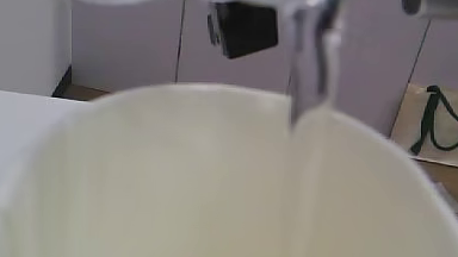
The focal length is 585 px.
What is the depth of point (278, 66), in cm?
213.5
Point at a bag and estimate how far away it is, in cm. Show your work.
Location: (445, 125)
Opposite edges: (440, 162), (455, 90)
Apparent size = √((455 - 440)² + (162 - 90)²) = 74 px
Actual size ≈ 27.3 cm
Distance = focal length · actual size / apparent size = 585 · 27.3 / 74 = 215.8 cm
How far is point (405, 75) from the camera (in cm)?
211.0
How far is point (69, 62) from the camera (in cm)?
218.0
